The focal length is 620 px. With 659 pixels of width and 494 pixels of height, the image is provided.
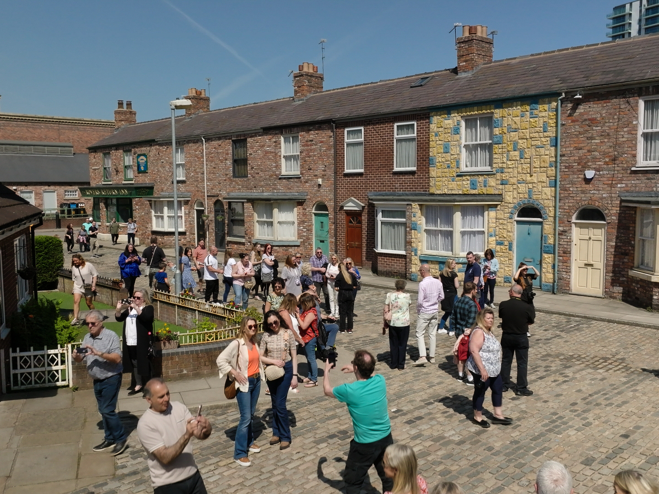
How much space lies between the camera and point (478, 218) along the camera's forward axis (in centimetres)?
2114

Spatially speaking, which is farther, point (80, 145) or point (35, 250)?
point (80, 145)

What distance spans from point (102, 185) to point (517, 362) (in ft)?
115

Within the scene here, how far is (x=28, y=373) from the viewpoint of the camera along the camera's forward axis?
410 inches

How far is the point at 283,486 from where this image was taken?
717cm

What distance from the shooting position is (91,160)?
41.5m

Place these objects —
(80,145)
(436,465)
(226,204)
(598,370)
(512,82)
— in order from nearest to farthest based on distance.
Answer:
(436,465) → (598,370) → (512,82) → (226,204) → (80,145)

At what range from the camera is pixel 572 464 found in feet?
25.0

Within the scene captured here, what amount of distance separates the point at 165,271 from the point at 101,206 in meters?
26.5

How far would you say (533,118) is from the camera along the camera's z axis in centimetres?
1954

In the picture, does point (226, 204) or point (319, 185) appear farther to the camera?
point (226, 204)

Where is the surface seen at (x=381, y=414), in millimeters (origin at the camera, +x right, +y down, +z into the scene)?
(518, 1669, 6171)

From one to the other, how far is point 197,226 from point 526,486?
28.3 meters

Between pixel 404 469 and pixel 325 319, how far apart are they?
10.6m

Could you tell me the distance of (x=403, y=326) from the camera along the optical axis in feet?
37.2

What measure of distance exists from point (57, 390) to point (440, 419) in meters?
6.30

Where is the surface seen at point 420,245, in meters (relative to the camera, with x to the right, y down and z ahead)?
(3.33, -0.06, 22.55)

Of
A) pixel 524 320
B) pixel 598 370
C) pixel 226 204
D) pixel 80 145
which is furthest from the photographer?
pixel 80 145

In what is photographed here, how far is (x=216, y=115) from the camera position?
35.0 m

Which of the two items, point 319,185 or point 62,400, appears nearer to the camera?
point 62,400

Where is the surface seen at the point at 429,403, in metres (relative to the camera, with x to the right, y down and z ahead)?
(1.60, 2.51, 9.92)

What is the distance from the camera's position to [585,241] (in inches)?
737

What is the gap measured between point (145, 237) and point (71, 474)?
3013cm
